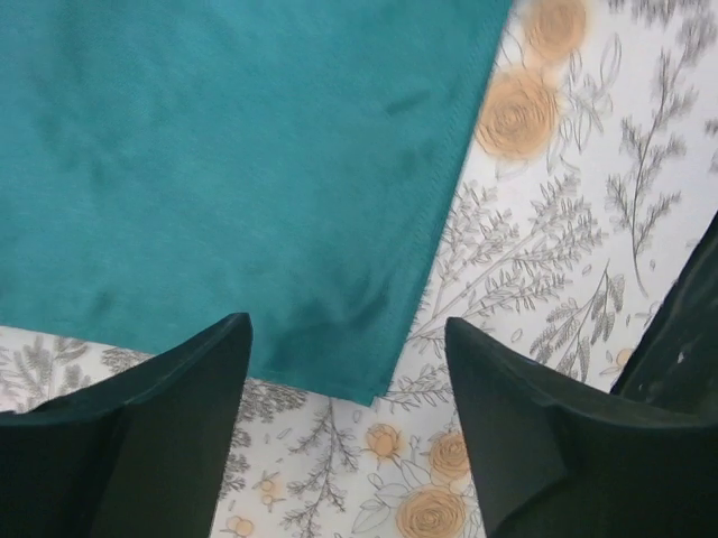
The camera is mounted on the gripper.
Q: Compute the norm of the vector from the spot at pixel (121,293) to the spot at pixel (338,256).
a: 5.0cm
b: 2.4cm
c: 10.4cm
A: c
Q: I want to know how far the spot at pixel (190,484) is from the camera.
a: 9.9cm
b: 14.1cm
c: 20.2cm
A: a
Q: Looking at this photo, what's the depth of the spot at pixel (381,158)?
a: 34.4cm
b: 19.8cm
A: b
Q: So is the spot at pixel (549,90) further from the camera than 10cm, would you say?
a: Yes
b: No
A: a
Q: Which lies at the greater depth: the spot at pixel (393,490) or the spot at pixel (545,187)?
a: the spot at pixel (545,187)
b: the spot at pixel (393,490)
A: b
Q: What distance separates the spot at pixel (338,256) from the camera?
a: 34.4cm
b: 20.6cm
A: b
